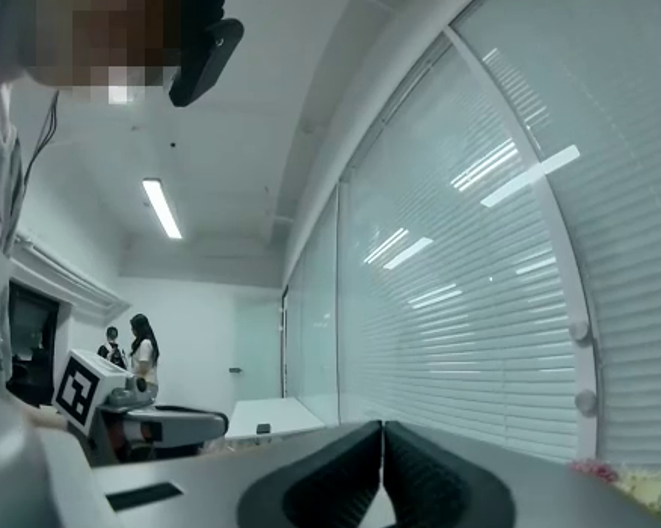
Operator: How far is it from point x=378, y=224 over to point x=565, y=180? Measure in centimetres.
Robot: 72.2 centimetres
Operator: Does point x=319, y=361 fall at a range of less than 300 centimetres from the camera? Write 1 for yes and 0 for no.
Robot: 1
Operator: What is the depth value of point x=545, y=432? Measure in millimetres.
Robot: 204 millimetres
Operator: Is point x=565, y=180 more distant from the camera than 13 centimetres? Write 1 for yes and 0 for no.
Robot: 1
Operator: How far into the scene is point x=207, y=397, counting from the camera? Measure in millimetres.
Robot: 3267 millimetres
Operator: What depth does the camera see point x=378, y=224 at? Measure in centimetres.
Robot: 96.4 centimetres
